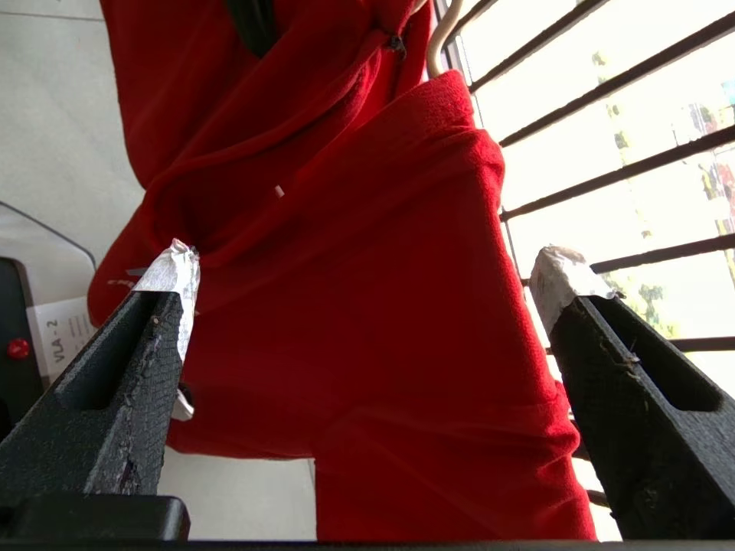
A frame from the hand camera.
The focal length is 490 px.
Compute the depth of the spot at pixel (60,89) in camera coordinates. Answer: Maybe 0.996 m.
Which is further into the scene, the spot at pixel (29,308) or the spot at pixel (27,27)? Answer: The spot at pixel (27,27) is the farther one.
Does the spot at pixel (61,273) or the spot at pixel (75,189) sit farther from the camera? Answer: The spot at pixel (75,189) is deeper.
